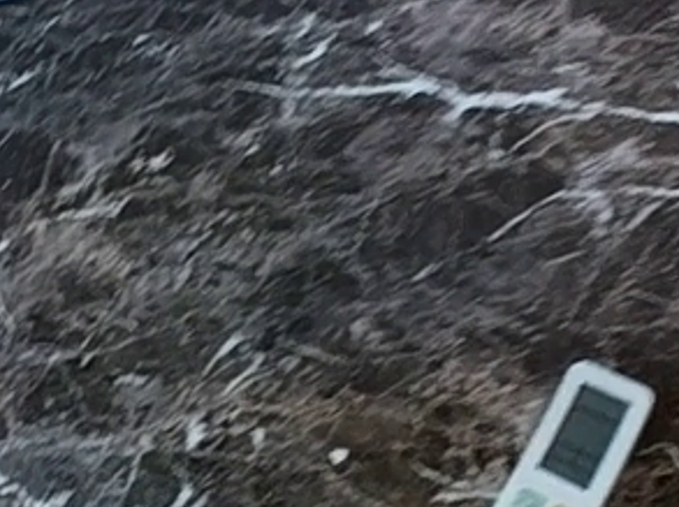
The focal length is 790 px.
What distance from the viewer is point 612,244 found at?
339 millimetres

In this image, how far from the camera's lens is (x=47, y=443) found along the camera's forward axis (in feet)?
1.201

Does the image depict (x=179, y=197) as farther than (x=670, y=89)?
Yes

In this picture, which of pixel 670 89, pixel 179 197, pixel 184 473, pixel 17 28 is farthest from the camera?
pixel 17 28

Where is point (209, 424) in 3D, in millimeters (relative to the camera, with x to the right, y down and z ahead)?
(-57, 77, 349)

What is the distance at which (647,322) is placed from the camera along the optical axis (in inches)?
12.49

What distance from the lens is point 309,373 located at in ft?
1.147

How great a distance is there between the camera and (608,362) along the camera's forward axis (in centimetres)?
31.5

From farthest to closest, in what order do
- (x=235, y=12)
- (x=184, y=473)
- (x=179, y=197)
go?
(x=235, y=12) → (x=179, y=197) → (x=184, y=473)

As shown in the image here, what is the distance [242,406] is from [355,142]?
146 millimetres

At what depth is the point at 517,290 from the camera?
1.120 feet

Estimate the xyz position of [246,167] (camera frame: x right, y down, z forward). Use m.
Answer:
(-0.049, -0.045, 0.416)

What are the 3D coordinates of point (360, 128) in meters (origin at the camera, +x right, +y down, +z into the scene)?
(0.011, -0.064, 0.409)

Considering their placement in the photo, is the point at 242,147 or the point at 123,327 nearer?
the point at 123,327

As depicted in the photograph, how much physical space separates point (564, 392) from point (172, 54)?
318mm

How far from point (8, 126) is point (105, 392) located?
0.739 ft

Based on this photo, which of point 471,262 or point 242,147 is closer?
point 471,262

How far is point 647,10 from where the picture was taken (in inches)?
15.47

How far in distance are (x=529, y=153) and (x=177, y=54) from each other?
23.2 cm

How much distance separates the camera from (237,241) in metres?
0.395

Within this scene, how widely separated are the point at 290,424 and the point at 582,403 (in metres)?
0.124

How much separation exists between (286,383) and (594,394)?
134 mm

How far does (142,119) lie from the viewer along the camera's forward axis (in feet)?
1.499
